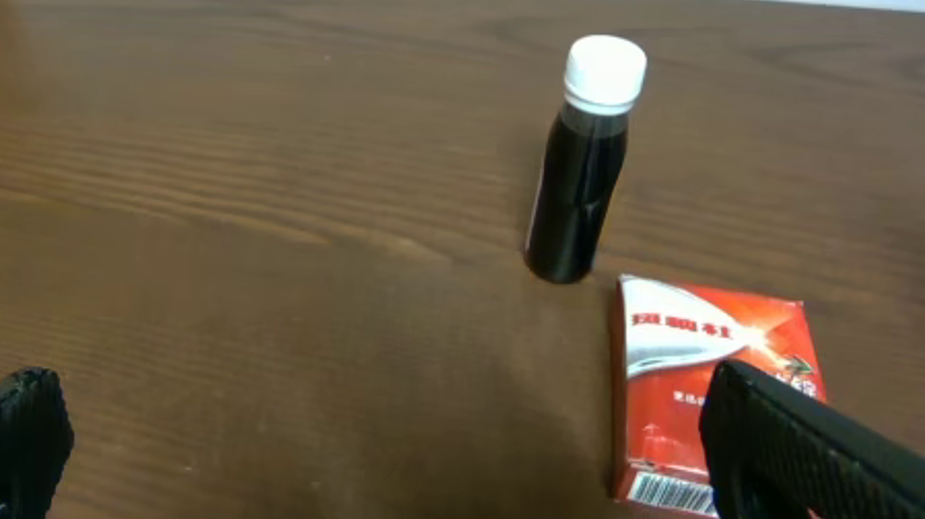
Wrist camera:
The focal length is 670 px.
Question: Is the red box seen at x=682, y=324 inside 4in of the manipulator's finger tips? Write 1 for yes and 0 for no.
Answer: 0

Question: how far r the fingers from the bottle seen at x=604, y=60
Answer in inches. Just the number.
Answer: 7.7

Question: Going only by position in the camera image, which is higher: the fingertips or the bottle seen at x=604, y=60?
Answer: the bottle seen at x=604, y=60

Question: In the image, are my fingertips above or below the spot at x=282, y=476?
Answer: above

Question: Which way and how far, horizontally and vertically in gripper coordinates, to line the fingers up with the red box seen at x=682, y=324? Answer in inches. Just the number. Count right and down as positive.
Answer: 4.8, 3.8

